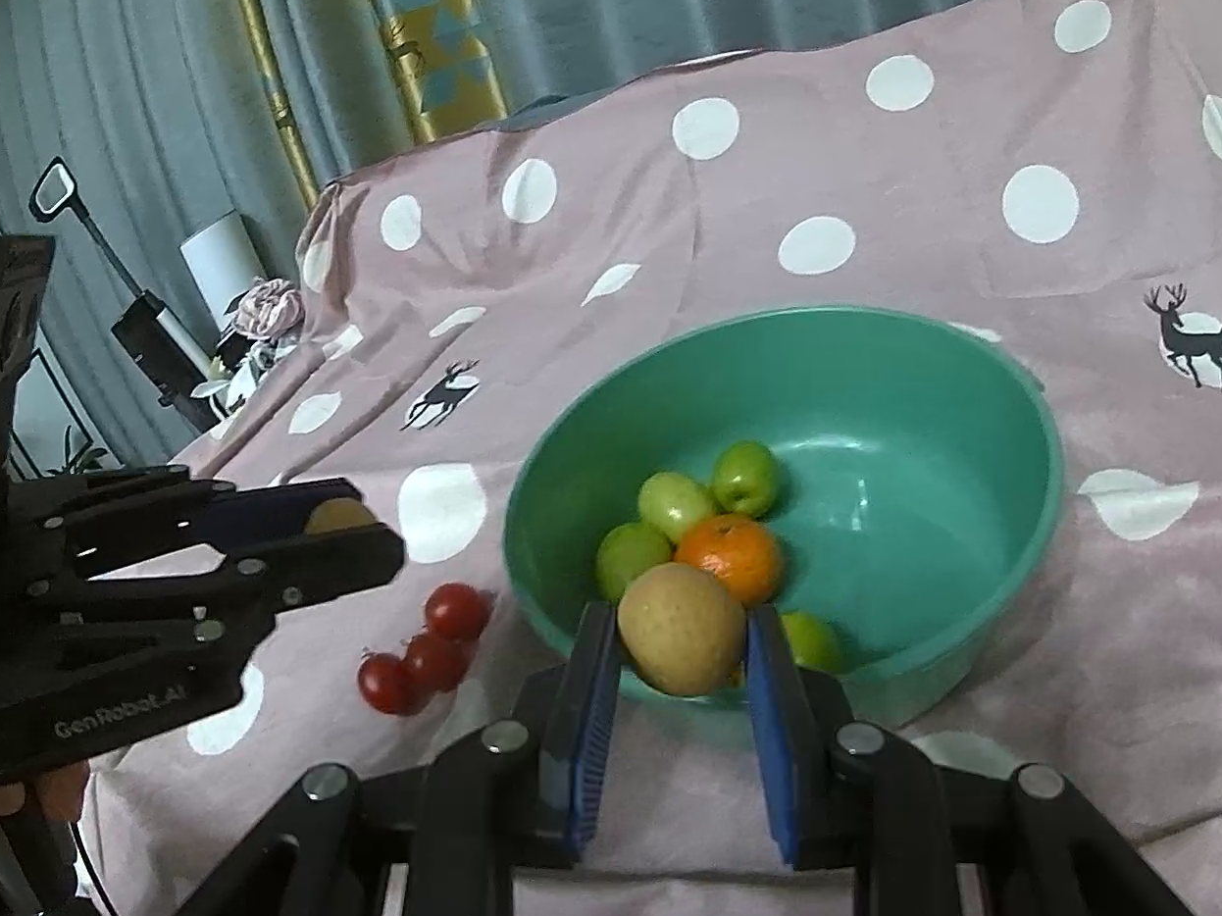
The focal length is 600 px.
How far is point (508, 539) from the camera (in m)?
0.207
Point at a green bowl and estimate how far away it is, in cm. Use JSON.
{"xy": [915, 444], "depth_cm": 27.5}
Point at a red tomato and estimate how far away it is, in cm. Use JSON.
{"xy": [457, 612], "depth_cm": 26.5}
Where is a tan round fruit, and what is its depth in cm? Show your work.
Location: (681, 621)
Endpoints: (651, 685), (710, 574)
Size in pixels = sqrt((710 - 651)^2 + (685 - 574)^2) = 126 px
Physical size: about 2.4 cm
Depth = focal length * physical size / size in pixels = 600 * 2.4 / 126 = 11.4 cm
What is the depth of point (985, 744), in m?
0.177
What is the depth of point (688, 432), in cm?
30.7
